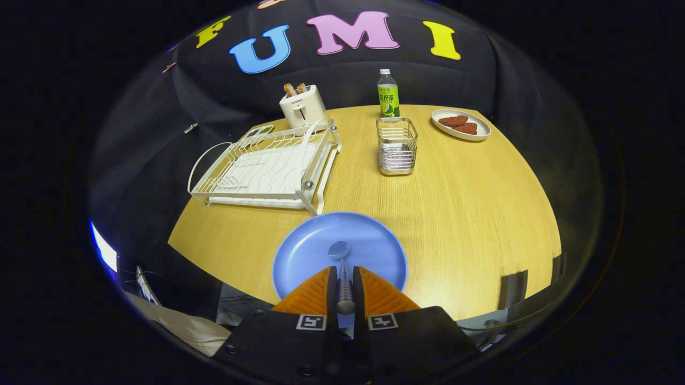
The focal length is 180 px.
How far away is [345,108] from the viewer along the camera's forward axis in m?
0.66

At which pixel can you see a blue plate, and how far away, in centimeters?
[321, 247], 25.3 centimeters

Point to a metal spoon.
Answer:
(341, 267)

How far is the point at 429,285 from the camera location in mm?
198

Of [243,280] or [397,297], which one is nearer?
[397,297]

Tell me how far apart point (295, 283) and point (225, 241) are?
0.744ft

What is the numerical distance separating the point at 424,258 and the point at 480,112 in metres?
0.98

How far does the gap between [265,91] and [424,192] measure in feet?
2.90

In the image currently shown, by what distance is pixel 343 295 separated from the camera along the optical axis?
0.319 ft

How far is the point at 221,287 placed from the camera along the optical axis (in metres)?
1.03

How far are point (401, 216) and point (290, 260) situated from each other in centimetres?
19.8

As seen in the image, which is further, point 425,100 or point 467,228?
point 425,100

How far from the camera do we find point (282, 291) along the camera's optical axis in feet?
0.69

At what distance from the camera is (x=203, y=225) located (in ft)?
1.22

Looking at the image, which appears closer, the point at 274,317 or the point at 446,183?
the point at 274,317

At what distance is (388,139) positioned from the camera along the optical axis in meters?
0.28

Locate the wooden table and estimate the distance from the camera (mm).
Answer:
(471, 214), 247 mm

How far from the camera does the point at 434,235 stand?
24.7 cm

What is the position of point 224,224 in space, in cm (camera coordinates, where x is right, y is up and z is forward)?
(-30.6, -7.1, 35.6)

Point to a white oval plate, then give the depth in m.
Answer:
(479,136), 0.338 m

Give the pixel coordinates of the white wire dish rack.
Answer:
(267, 168)

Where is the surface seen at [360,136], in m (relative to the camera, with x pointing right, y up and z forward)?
(0.040, 0.210, 0.475)

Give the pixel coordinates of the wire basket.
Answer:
(396, 145)
